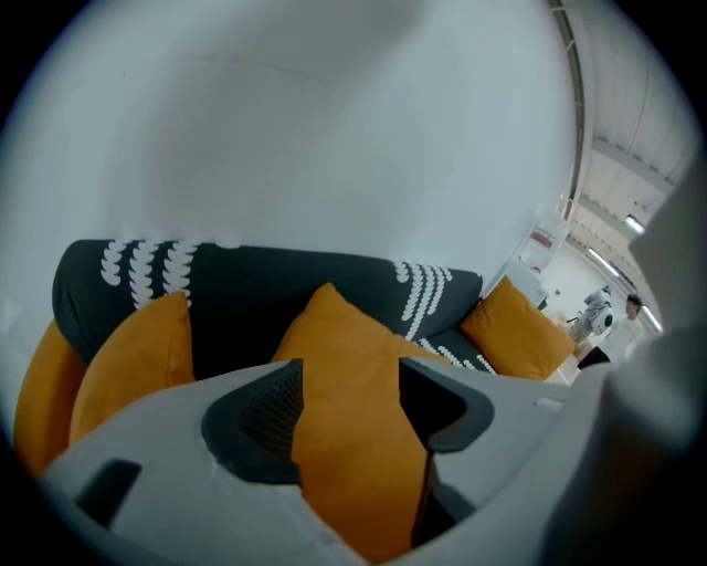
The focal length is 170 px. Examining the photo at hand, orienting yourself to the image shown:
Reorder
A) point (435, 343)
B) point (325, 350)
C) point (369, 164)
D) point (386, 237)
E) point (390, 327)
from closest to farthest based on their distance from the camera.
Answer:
point (325, 350)
point (369, 164)
point (386, 237)
point (390, 327)
point (435, 343)

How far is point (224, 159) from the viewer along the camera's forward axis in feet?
0.576

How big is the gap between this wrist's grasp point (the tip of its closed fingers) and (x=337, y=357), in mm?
125

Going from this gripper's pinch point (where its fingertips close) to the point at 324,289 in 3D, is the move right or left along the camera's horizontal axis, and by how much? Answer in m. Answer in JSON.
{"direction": "left", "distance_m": 0.061}

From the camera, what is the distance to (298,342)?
0.718ft

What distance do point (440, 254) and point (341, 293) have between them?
0.405 m

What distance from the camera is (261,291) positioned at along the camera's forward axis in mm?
263

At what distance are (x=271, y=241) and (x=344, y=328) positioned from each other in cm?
20.4

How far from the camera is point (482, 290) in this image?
0.836 metres

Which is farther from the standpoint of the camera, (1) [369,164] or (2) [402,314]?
(2) [402,314]

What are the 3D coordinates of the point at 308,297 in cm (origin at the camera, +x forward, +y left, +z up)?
(30.7, 8.3, -3.3)

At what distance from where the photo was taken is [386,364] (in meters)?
0.244

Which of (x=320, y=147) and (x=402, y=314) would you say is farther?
(x=402, y=314)

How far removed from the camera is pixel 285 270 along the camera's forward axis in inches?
11.26

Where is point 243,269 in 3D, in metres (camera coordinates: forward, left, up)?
(0.247, 0.180, 0.019)

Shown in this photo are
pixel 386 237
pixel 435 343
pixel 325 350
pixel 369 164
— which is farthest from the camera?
pixel 435 343

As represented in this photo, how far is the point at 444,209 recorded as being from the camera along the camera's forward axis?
42.6cm

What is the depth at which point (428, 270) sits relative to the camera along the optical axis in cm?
51.3

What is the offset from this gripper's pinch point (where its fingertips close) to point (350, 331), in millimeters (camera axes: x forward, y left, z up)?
(145, 11, -26)

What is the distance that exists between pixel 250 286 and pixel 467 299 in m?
0.891

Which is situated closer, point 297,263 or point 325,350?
point 325,350

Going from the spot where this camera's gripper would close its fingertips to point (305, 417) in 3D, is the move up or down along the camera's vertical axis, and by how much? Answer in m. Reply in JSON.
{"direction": "down", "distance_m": 0.102}

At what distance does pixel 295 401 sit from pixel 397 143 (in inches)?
15.68

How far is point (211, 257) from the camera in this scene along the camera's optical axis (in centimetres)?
21.9

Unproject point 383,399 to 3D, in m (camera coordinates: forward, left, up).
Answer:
(0.202, -0.043, -0.167)

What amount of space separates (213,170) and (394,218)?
1.193 feet

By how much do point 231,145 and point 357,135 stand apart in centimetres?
20.0
